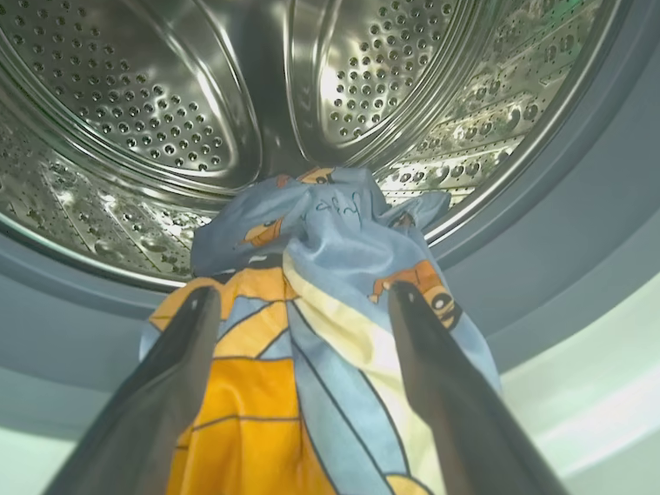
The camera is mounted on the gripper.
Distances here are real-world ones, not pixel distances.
The point at (521, 10) and the point at (571, 411) sit about 33 centimeters from each other.
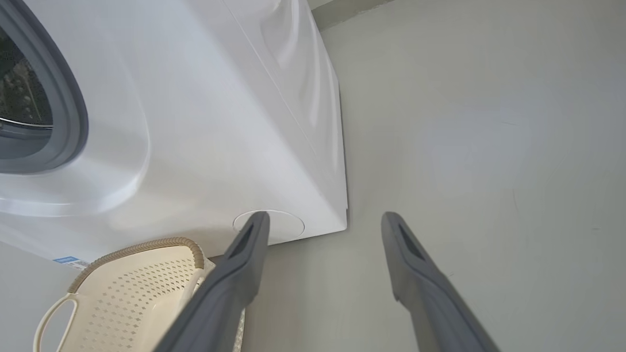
The point at (287, 42) and the point at (205, 102) sit about 17 centimeters from each other.
